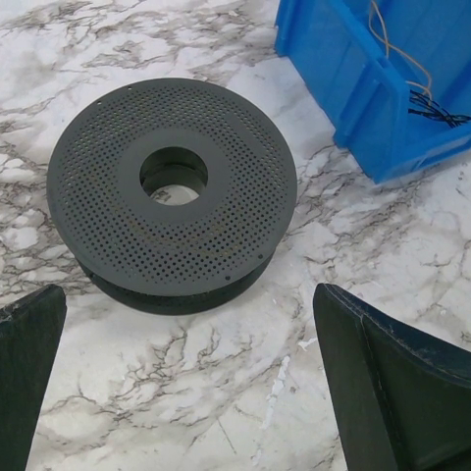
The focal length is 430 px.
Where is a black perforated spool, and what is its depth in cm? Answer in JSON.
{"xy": [169, 131], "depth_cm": 35.6}
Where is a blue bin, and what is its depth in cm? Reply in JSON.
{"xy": [463, 36], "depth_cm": 41.3}
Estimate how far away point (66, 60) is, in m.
0.47
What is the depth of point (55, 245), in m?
0.38
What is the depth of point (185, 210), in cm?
32.9
